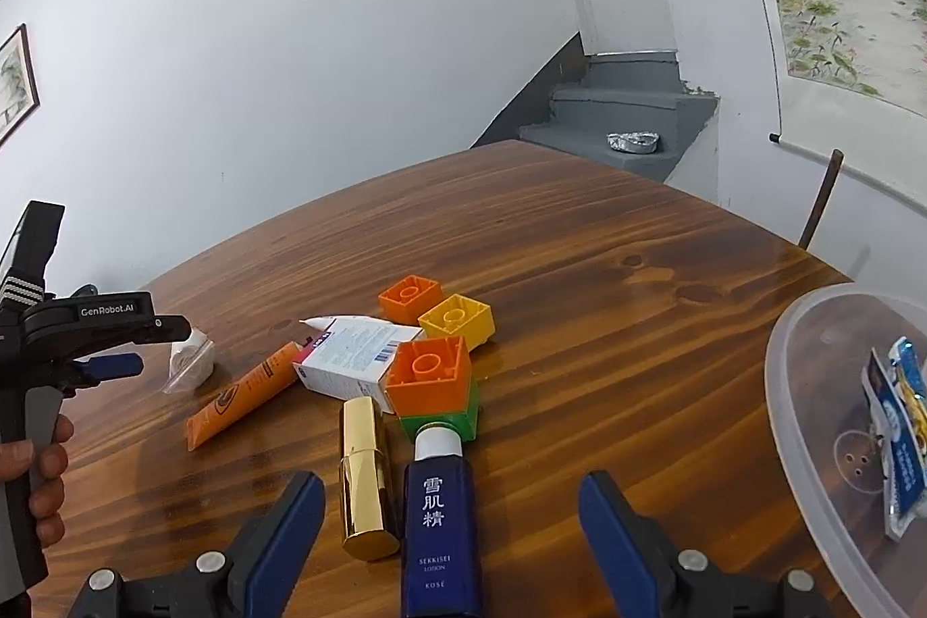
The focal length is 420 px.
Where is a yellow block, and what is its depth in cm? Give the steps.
Location: (460, 317)
Endpoints: (428, 310), (494, 331)
Size in the image = sqrt((494 - 428)^2 + (331 - 310)^2) = 69 px
Physical size ≈ 4.2 cm
Distance = focal length * physical size / size in the image = 420 * 4.2 / 69 = 25.6 cm
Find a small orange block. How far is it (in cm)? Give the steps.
Location: (430, 374)
Endpoints: (387, 380), (471, 373)
Size in the image = sqrt((471 - 387)^2 + (380 - 373)^2) = 84 px
Physical size ≈ 3.6 cm
Distance = focal length * physical size / size in the image = 420 * 3.6 / 84 = 18.0 cm
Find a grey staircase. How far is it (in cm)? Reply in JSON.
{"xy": [625, 91], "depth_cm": 128.5}
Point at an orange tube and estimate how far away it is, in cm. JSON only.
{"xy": [276, 374], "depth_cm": 25.5}
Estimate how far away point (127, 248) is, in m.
1.594
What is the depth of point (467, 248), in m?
0.370
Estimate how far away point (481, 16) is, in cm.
140.7
